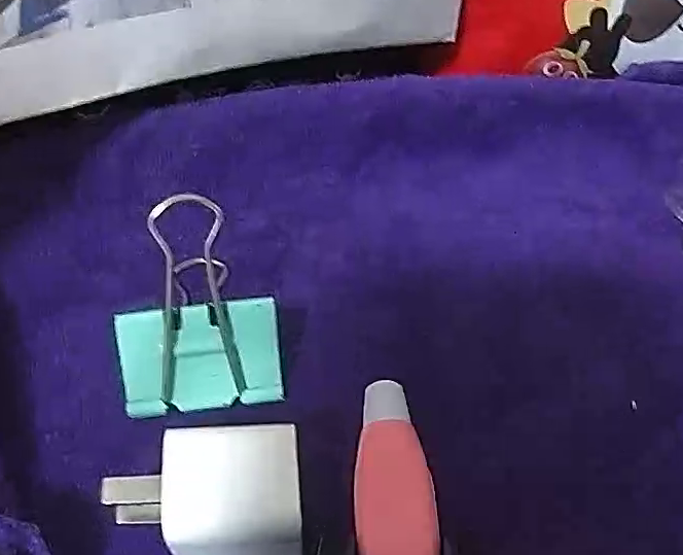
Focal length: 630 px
I want to know how far the purple towel at column 562, row 499 is from the camera.
The purple towel at column 562, row 499 has a depth from the camera of 14.7 cm.

Going by depth from the camera, is the spot at column 51, row 335 the nearer one relative to the white charger at column 230, row 493?
no

What distance is the spot at column 328, row 170 from the camera at?
The spot at column 328, row 170 lies at roughly 20.8 cm from the camera.

At what distance from the camera does the spot at column 480, row 253 appear?
From the viewpoint of this photo, the spot at column 480, row 253 is 20.0 cm away.

Tell me the distance from the camera to the spot at column 102, row 296.
The spot at column 102, row 296 has a depth from the camera of 17.7 cm.

What's the 3D distance the spot at column 51, row 335 to the spot at column 480, row 253?
The straight-line distance between the spot at column 51, row 335 and the spot at column 480, row 253 is 13.4 cm.

Could you check which is nearer to the camera, the spot at column 278, row 131 or the spot at column 544, row 71?
Comparing the spot at column 278, row 131 and the spot at column 544, row 71, the smaller distance from the camera belongs to the spot at column 278, row 131.

What is the distance between the white charger at column 230, row 493 and the purple towel at column 562, row 499, measured point to point?
Taking depth into account, the white charger at column 230, row 493 and the purple towel at column 562, row 499 are 8.5 cm apart.

